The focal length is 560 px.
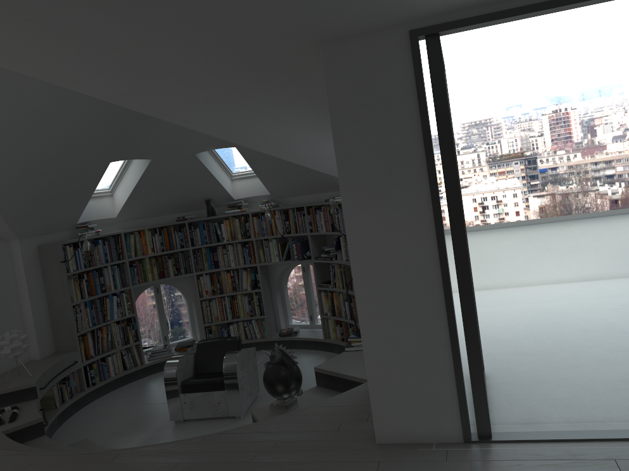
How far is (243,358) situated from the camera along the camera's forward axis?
241 inches

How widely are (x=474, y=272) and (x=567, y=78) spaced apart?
13.2 m

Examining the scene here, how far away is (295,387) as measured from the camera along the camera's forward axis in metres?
4.52

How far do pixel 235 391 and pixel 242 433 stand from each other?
79.3 inches

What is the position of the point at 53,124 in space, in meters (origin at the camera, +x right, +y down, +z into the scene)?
(-2.41, -1.02, 5.14)

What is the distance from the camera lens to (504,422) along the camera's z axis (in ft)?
11.6

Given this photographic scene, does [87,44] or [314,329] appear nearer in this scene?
[87,44]

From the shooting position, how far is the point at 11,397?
19.1ft

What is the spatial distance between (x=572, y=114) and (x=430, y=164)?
54.4 feet

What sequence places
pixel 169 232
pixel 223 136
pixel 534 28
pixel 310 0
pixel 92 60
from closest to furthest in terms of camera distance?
pixel 310 0 < pixel 92 60 < pixel 223 136 < pixel 169 232 < pixel 534 28

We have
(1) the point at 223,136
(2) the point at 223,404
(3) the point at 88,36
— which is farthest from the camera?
(2) the point at 223,404

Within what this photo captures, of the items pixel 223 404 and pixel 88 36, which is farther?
pixel 223 404

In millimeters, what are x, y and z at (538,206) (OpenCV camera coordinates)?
(7427, -969, 18628)

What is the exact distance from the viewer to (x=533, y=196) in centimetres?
1865

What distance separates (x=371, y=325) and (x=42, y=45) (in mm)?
2535

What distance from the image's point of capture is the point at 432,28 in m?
3.08

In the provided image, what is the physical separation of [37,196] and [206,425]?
307cm

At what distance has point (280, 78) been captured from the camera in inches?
142

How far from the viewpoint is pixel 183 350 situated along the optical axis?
820 cm

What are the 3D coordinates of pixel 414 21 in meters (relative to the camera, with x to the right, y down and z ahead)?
(0.56, -1.20, 3.11)

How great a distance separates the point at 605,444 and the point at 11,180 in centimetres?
538

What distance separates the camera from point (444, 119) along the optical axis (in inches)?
124

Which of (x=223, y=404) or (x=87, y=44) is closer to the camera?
(x=87, y=44)
